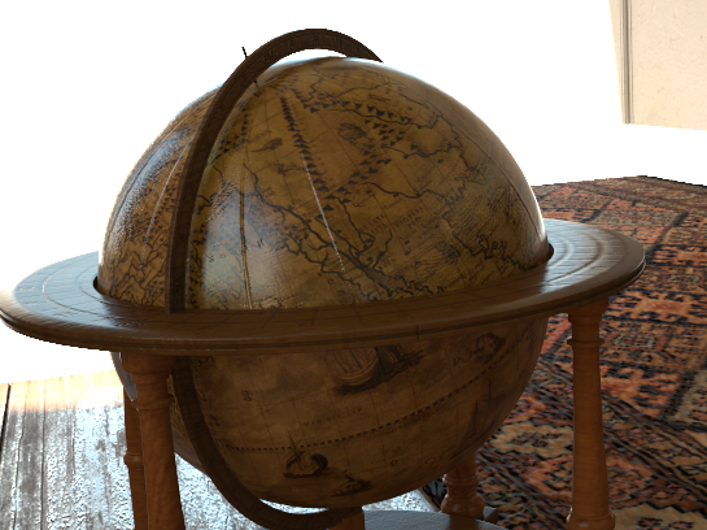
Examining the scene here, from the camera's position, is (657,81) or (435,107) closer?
(435,107)

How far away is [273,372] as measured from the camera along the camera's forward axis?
6.38 ft

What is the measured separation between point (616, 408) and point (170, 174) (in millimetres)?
2677

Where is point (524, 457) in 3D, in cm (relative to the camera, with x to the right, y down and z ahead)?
(58, 65, 384)

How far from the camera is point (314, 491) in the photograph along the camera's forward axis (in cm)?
212

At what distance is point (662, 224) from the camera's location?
8446mm

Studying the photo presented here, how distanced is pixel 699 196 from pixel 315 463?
8.37 m

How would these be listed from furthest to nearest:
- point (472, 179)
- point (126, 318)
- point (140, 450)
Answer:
point (140, 450)
point (472, 179)
point (126, 318)

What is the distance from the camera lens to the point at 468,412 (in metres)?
2.08

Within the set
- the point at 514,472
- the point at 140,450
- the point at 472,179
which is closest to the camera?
the point at 472,179

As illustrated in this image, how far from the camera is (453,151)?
2056mm

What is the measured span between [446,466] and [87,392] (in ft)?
10.7

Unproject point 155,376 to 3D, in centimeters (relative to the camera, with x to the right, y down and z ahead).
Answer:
(-32, 18, 189)

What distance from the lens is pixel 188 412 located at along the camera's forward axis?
1.98 m

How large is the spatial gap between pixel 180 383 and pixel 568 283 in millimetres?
679

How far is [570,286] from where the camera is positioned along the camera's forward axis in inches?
75.7

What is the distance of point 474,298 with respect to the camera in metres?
1.88

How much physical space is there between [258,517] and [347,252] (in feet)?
1.89

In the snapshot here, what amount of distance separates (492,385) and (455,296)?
26 cm

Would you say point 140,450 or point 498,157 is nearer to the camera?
point 498,157

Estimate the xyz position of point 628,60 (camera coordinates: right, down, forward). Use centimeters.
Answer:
(456, -339, 1891)

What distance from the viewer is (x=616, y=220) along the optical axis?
8.78 m
